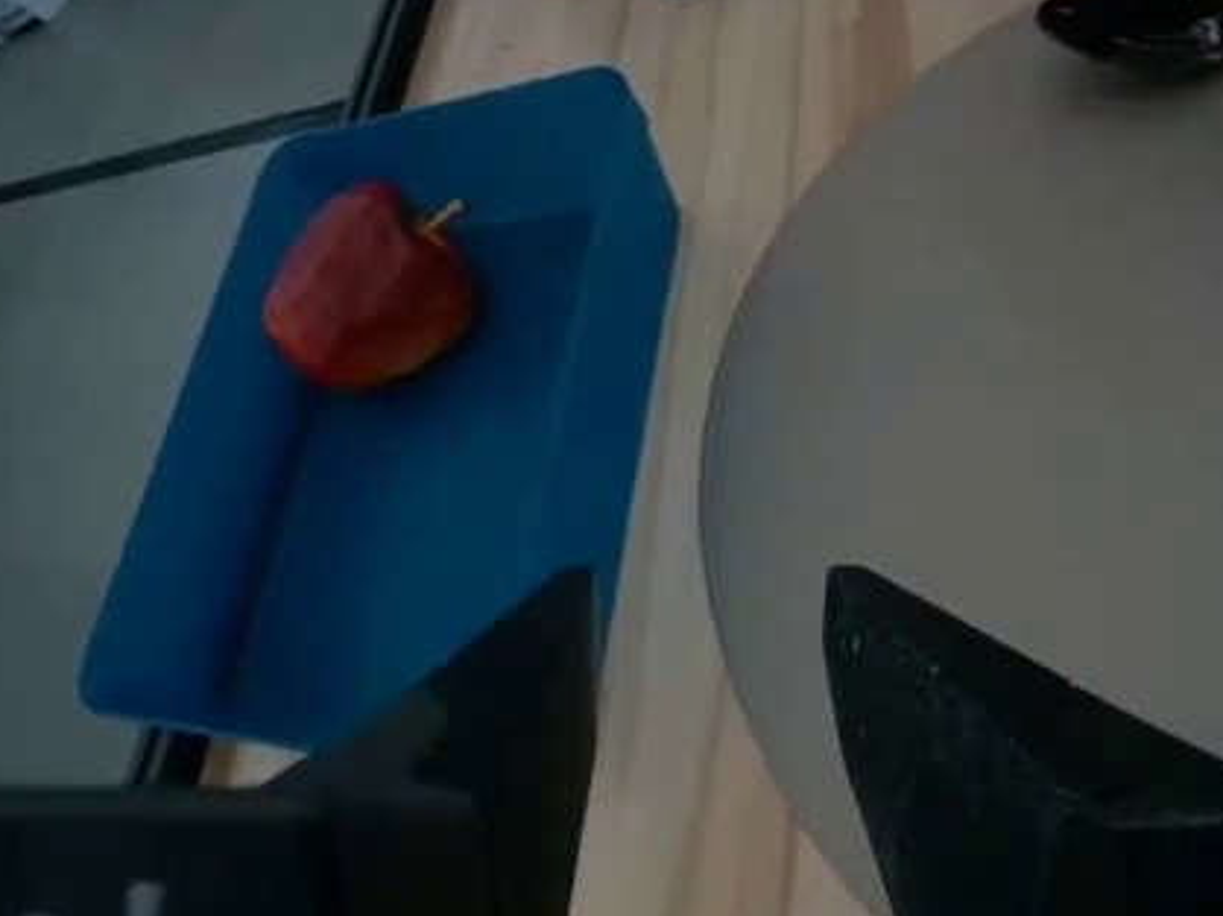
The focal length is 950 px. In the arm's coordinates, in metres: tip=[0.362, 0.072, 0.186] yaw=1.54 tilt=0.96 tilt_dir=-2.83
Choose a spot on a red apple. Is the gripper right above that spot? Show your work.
Red apple: pixel (370, 288)
Going straight down, the gripper lands at: (978, 842)
Gap right in the image ≈ -0.189 m
Gap up in the image ≈ 0.209 m
Image right, in the arm's axes = (cos(yaw), sin(yaw)) = (cos(1.54), sin(1.54)) = (0.031, 1.000)
Image up, in the arm's axes = (-sin(yaw), cos(yaw)) = (-1.000, 0.031)
Move = gap right * image right + gap up * image up = -0.189 * (0.031, 1.000) + 0.209 * (-1.000, 0.031) = (-0.215, -0.183) m
Target = tip + move = (0.362, 0.072) + (-0.215, -0.183) = (0.147, -0.111) m
Length of the move = sqrt((-0.215)^2 + (-0.183)^2) = 0.282 m
Lined up (within 0.02 m)? 0.282 >= 0.02, so no
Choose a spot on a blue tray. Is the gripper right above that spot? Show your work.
Blue tray: pixel (387, 419)
Going straight down, the gripper lands at: (978, 842)
Gap right in the image ≈ -0.219 m
Gap up in the image ≈ 0.187 m
Image right, in the arm's axes = (cos(yaw), sin(yaw)) = (cos(1.54), sin(1.54)) = (0.031, 1.000)
Image up, in the arm's axes = (-sin(yaw), cos(yaw)) = (-1.000, 0.031)
Move = gap right * image right + gap up * image up = -0.219 * (0.031, 1.000) + 0.187 * (-1.000, 0.031) = (-0.194, -0.213) m
Target = tip + move = (0.362, 0.072) + (-0.194, -0.213) = (0.168, -0.141) m
Length of the move = sqrt((-0.194)^2 + (-0.213)^2) = 0.288 m
Lined up (within 0.02 m)? 0.288 >= 0.02, so no
